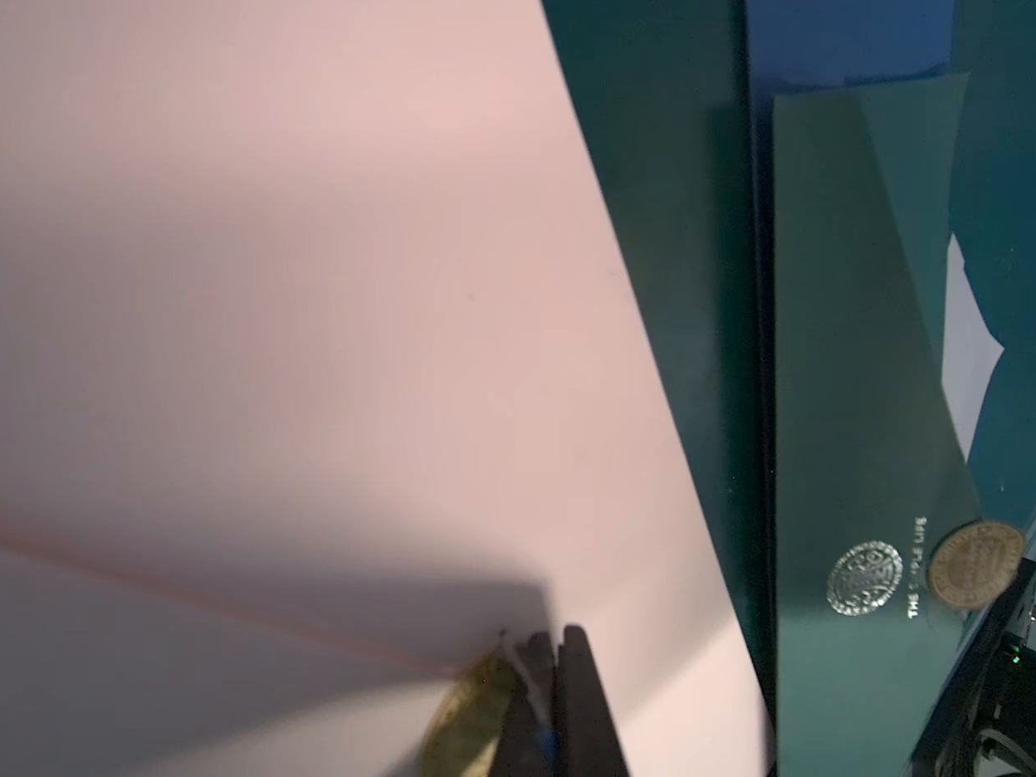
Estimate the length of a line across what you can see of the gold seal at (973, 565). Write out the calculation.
Real size: about 2.5 cm
Edges: (959, 608), (990, 520)
Size in the image = sqrt((990 - 959)^2 + (608 - 520)^2) = 93 px
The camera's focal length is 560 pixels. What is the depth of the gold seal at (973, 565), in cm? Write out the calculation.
Distance from the camera = focal length * real size / size in the image = 560 * 2.5 / 93 = 15.1 cm
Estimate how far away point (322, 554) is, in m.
0.070
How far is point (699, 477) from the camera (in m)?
0.121
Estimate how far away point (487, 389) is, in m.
0.082
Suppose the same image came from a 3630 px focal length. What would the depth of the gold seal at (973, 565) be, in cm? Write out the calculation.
Distance from the camera = focal length * real size / size in the image = 3630 * 2.5 / 93 = 97.6 cm
